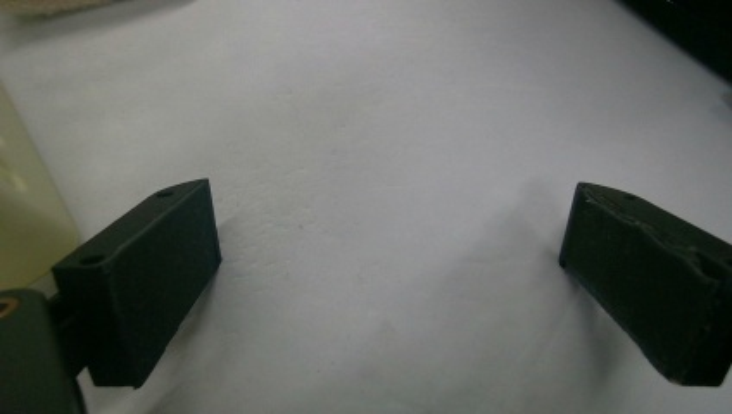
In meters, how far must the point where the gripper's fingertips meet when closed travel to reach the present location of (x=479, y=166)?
0.030

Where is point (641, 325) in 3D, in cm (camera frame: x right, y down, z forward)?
(4.9, 2.1, 6.6)

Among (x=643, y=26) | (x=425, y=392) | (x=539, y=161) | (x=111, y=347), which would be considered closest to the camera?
(x=111, y=347)

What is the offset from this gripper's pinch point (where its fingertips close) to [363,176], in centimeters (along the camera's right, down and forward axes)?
(-0.6, -0.4, 0.1)

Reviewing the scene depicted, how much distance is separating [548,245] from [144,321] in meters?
0.095

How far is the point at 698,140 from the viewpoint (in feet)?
0.386

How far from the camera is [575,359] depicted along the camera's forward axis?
0.089 metres

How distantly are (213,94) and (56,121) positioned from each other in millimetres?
47

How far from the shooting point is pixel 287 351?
0.290 feet

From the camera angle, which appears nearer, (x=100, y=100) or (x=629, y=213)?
(x=629, y=213)

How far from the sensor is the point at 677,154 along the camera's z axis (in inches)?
4.54

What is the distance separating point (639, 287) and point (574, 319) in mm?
31

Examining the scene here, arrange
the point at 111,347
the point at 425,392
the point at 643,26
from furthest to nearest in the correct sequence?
the point at 643,26, the point at 425,392, the point at 111,347

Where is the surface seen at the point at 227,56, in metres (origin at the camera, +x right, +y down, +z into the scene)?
(-0.047, -0.051, 0.126)

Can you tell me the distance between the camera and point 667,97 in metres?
0.125

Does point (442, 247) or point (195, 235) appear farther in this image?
point (442, 247)

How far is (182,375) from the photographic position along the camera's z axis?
8.6 cm

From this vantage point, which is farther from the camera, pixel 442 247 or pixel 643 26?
pixel 643 26

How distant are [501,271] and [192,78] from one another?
112 millimetres

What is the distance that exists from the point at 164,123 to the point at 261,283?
0.198 feet

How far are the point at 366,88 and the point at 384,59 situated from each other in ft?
0.047

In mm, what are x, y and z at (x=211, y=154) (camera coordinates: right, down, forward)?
(-46, -16, 110)

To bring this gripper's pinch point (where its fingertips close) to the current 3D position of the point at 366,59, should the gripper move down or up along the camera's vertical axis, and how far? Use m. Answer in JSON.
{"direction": "up", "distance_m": 0.046}

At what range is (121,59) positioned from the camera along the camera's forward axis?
0.124 m

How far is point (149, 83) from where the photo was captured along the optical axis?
0.395ft

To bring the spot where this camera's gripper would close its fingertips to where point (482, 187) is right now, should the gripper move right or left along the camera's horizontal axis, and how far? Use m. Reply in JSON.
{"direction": "right", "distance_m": 0.029}

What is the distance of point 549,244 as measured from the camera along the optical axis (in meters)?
0.101
